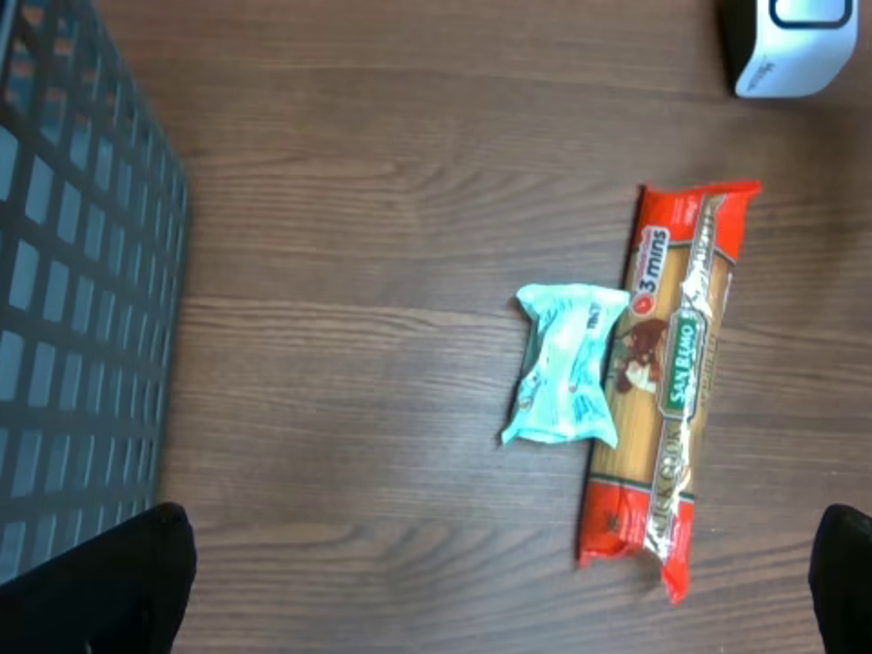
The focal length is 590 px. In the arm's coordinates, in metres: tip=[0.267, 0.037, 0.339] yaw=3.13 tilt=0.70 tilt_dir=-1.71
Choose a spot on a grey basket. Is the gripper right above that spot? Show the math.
Grey basket: pixel (48, 184)
Where the gripper would land: (439, 484)
Error right in the image ≈ -0.179 m
Error up in the image ≈ 0.128 m
Image right, in the arm's axes = (cos(yaw), sin(yaw)) = (cos(3.13), sin(3.13)) = (-1.000, 0.012)
Image up, in the arm's axes = (-sin(yaw), cos(yaw)) = (-0.012, -1.000)
Move = error right × image right + error up × image up = -0.179 × (-1.000, 0.012) + 0.128 × (-0.012, -1.000) = (0.177, -0.130) m
Target = tip + move = (0.267, 0.037) + (0.177, -0.130) = (0.444, -0.093) m
Distance to move = √(0.177² + (-0.130)²) = 0.220 m
Lined up (within 0.02 m)? 0.220 ≥ 0.02, so no
